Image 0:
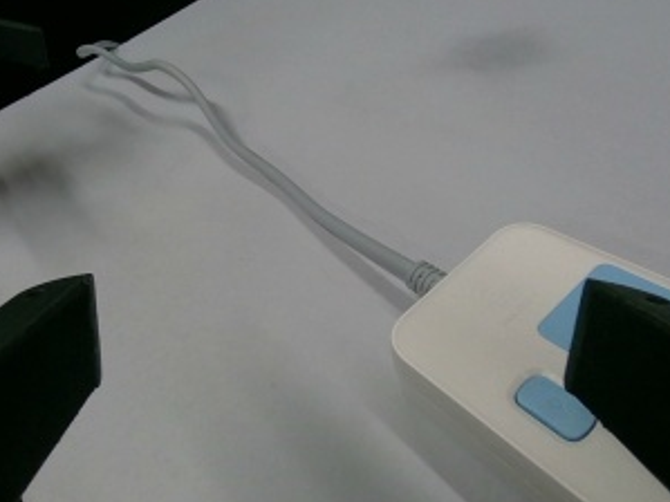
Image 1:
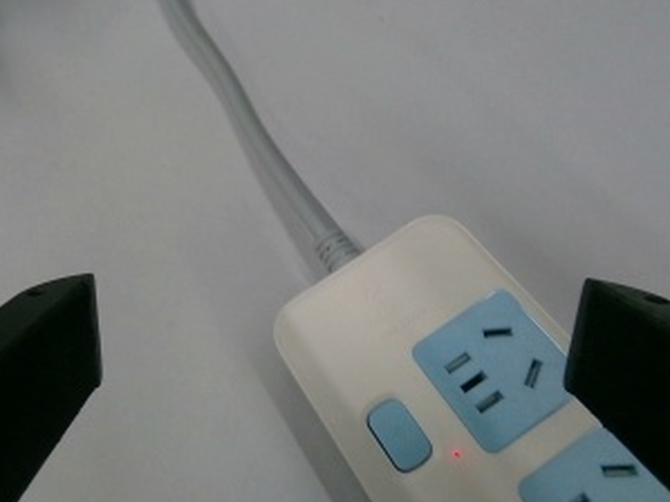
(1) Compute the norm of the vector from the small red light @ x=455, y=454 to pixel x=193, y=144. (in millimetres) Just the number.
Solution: 166
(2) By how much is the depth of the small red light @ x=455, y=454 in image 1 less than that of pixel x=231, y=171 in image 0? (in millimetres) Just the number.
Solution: 169
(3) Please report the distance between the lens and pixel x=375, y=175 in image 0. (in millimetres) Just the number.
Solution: 260
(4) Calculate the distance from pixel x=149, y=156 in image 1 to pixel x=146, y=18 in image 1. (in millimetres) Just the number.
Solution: 95
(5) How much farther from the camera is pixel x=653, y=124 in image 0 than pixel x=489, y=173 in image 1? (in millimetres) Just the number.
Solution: 41
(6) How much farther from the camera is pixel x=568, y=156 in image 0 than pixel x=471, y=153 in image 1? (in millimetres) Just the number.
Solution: 35
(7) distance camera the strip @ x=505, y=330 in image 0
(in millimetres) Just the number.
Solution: 149
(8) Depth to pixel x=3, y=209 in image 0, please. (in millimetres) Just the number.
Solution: 339
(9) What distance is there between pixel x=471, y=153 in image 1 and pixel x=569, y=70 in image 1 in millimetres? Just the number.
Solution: 56
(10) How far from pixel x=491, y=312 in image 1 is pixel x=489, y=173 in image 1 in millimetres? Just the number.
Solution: 72
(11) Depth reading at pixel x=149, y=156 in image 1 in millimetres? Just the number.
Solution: 219
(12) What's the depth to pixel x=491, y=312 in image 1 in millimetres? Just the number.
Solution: 143
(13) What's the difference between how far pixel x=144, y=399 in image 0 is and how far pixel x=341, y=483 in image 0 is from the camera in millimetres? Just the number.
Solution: 39
